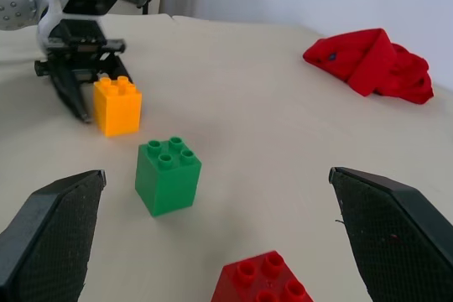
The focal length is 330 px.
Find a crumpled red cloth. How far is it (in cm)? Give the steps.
Pixel: (372, 62)
Opposite edges: (330, 37), (430, 97)
Span in pixels = √((430 − 330)² + (97 − 37)²) = 117 px
Physical span ≈ 19.2 cm
Distance = focal length × physical span ÷ span in pixels = 330 × 19.2 ÷ 117 = 54.2 cm
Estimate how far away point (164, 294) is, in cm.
17.9
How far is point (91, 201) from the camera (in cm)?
9.2
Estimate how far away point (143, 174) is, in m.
0.221
